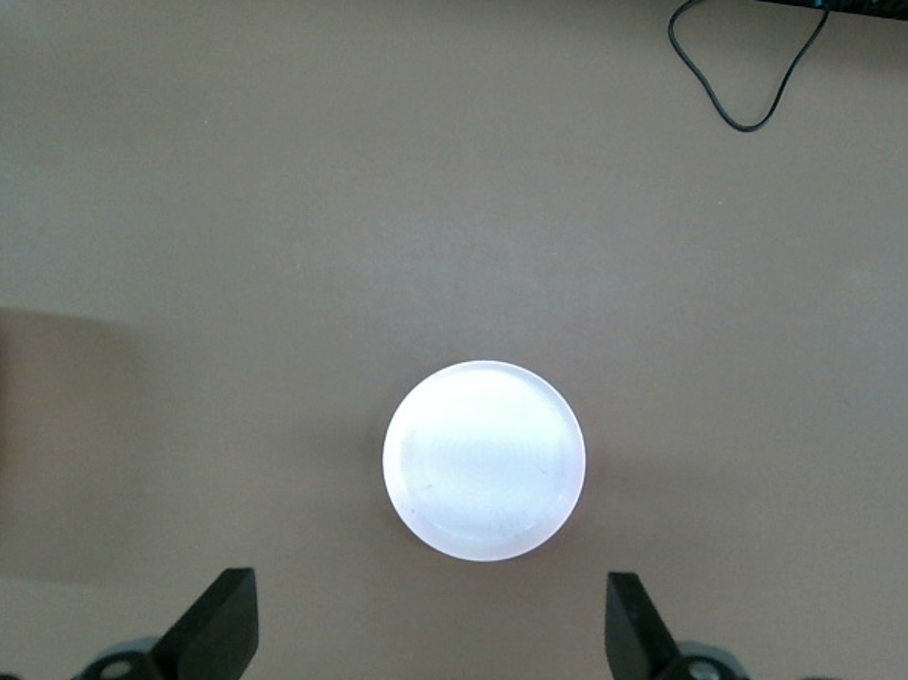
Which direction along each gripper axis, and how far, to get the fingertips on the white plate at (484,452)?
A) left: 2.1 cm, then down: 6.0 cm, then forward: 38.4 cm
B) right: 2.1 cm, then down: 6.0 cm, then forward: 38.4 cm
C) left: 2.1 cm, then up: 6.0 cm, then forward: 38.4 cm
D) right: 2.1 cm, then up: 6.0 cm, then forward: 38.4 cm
B
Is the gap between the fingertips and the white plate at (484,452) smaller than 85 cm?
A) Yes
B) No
A
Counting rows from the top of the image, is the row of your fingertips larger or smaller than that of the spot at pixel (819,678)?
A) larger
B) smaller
B
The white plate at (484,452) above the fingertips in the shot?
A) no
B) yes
B
